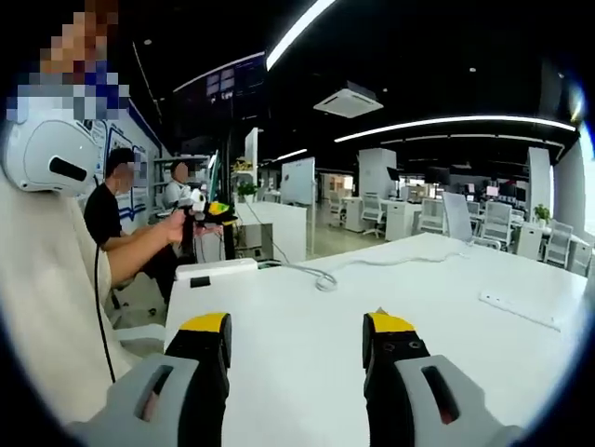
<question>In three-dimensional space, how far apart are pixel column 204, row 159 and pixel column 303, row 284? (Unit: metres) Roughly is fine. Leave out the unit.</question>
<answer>4.6</answer>
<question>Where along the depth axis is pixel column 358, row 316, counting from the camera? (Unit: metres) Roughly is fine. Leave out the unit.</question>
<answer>0.3</answer>
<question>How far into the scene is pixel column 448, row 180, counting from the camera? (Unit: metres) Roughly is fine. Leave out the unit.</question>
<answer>3.0</answer>
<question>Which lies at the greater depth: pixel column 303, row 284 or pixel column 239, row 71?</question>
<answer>pixel column 239, row 71</answer>
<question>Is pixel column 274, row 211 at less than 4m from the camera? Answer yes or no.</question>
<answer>Yes.</answer>
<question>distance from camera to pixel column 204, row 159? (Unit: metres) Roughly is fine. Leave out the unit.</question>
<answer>4.1</answer>
